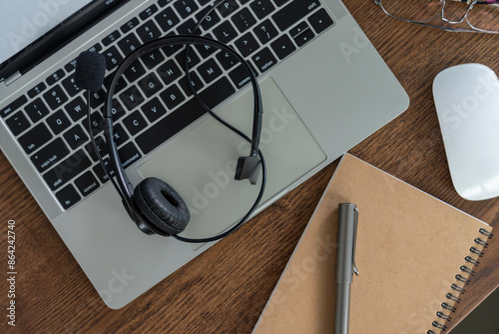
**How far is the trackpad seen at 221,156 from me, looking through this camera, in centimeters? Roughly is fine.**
I'd estimate 52 cm.

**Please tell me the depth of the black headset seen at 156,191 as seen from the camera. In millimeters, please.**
Around 484 mm.

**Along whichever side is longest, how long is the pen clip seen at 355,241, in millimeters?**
Estimated 57 mm.

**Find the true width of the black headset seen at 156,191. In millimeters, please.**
132 mm or so.

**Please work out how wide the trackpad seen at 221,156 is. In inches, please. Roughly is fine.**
Maybe 5 in.

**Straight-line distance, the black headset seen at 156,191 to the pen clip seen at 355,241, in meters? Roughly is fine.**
I'd say 0.18 m.

